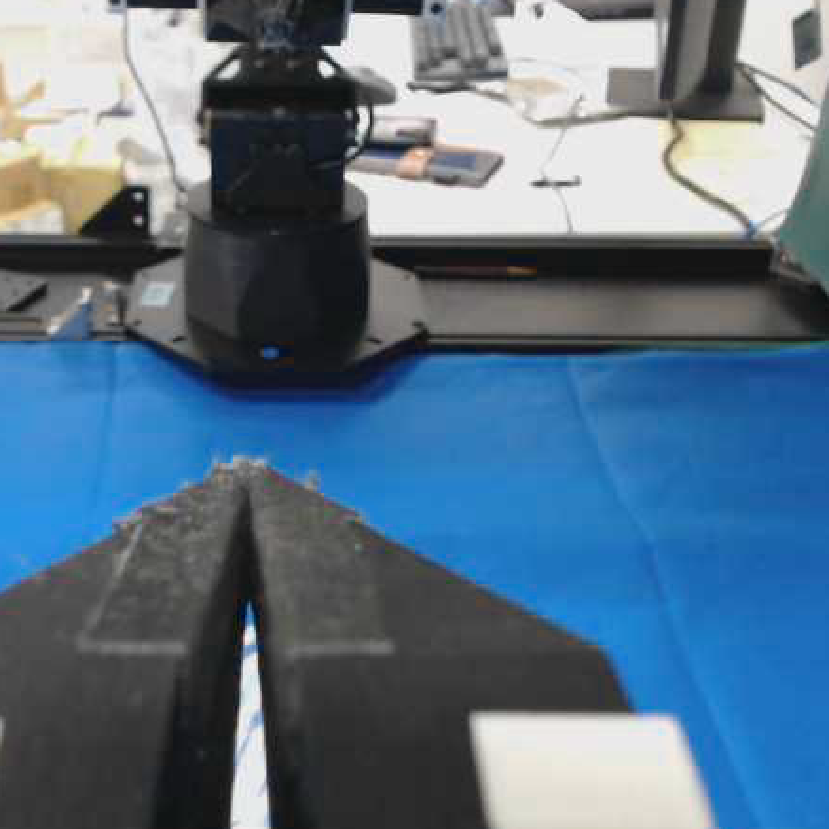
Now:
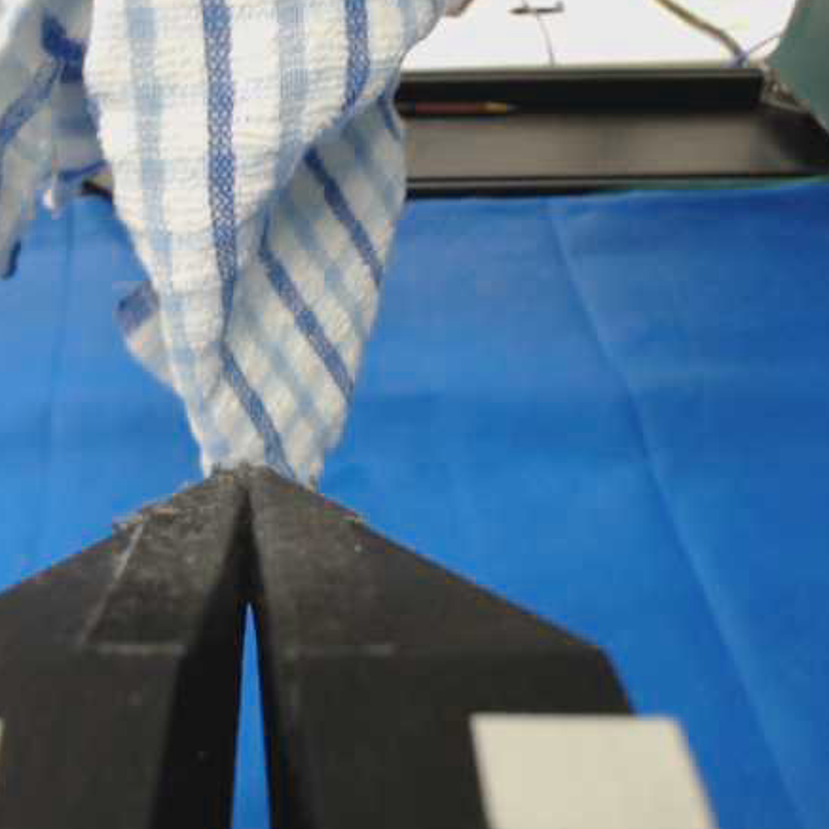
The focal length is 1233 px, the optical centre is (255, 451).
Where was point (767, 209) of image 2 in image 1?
[776, 371]
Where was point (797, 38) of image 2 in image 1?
[803, 214]
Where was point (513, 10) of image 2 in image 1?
[533, 183]
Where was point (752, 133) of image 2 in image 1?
[762, 301]
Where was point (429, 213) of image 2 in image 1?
[452, 366]
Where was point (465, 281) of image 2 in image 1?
[487, 432]
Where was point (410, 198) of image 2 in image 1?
[435, 351]
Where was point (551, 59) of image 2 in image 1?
[569, 228]
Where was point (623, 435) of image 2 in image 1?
[638, 580]
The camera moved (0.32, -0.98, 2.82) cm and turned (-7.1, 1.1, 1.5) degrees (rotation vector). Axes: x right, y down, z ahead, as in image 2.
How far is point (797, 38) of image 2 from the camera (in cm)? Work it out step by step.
In image 1: (803, 214)
Lens distortion: small
Without the rotation = (803, 214) rotated by (7.1, -1.1, -1.5) degrees = (784, 39)
Disparity in x = 784 - 797 = -13 px
Pixels from centre = 784 - 255 = 529 px
Depth = (focal length × move right - pixels from centre × move ahead) / disparity = (1233 × 0.32 - 529 × 2.82) / (-13) = (394.56 - 1491.78) / (-13) = -1097.22 / (-13) = 84.4 cm
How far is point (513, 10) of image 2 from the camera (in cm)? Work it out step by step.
In image 1: (533, 183)
Lens distortion: small
Without the rotation = (533, 183) rotated by (7.1, -1.1, -1.5) degrees = (508, 12)
Disparity in x = 508 - 513 = -5 px, too small to triangulate
Estimated depth ≈ 111.3 cm
